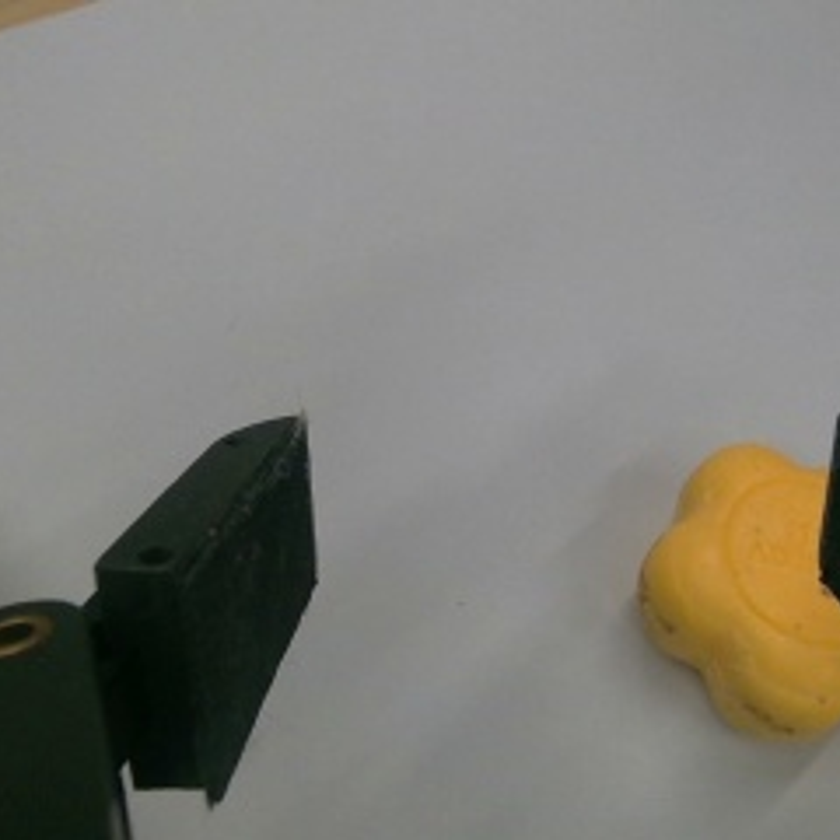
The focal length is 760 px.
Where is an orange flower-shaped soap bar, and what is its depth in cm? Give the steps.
Pixel: (743, 617)
Opposite edges: (706, 463), (796, 732)
Span in the image = √((796 − 706)² + (732 − 463)²) = 284 px
Actual span ≈ 5.9 cm
Distance from the camera = focal length × actual span ÷ span in the image = 760 × 5.9 ÷ 284 = 15.8 cm
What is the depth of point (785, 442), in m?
0.22
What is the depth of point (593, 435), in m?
0.21
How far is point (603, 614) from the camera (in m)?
0.19
